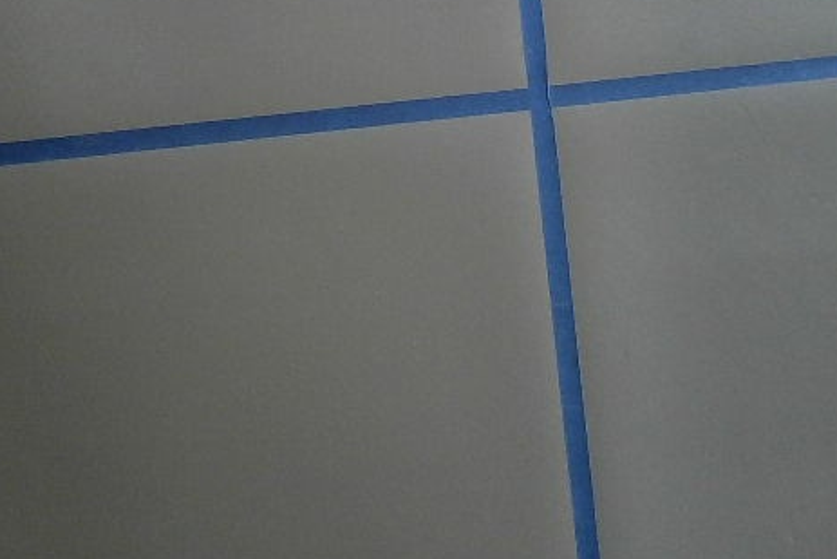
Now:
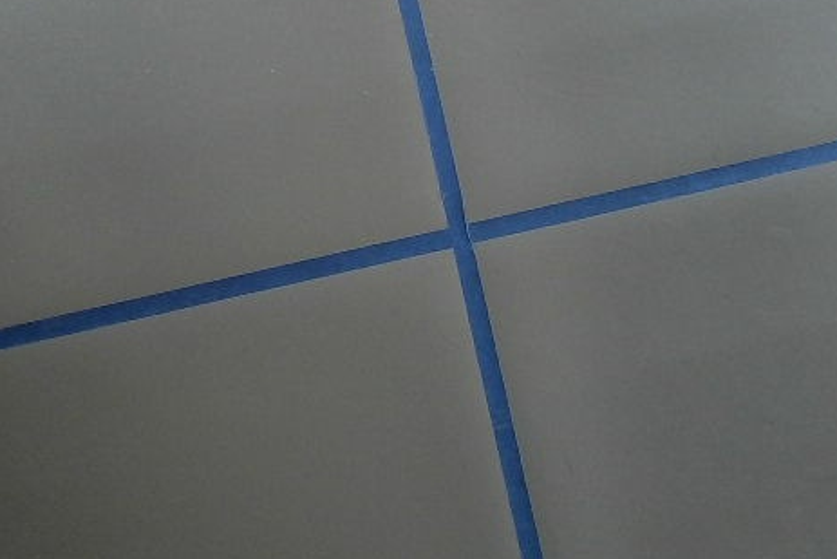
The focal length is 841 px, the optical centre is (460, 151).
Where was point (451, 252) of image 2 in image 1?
[527, 114]
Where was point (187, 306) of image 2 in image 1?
[234, 139]
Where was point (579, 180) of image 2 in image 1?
[676, 52]
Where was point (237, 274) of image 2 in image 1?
[293, 110]
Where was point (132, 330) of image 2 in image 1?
[173, 158]
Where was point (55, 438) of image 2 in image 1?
[79, 264]
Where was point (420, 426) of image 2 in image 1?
[474, 294]
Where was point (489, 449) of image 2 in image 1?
[544, 326]
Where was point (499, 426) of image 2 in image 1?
[558, 304]
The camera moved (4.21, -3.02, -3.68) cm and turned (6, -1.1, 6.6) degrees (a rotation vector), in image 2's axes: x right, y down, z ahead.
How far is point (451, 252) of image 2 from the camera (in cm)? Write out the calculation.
Match in image 1: (527, 114)
Lens distortion: small
Without the rotation = (527, 114) rotated by (-6, 1.1, -6.6) degrees = (544, 194)
Parallax in x = 544 - 451 = 93 px
Pixels from centre = 544 - 460 = 84 px
Depth = (focal length * move right - pixels from centre * move ahead) / parallax = (841 * 4.21 - 84 * (-3.68)) / 93 = (3540.61 - (-309.12)) / 93 = 3849.73 / 93 = 41.4 cm
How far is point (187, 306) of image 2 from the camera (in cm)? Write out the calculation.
Match in image 1: (234, 139)
Lens distortion: small
Without the rotation = (234, 139) rotated by (-6, 1.1, -6.6) degrees = (255, 252)
Parallax in x = 255 - 187 = 68 px
Pixels from centre = 255 - 460 = -205 px
Depth = (focal length * move right - pixels from centre * move ahead) / parallax = (841 * 4.21 - (-205) * (-3.68)) / 68 = (3540.61 - 754.4) / 68 = 2786.21 / 68 = 41.0 cm
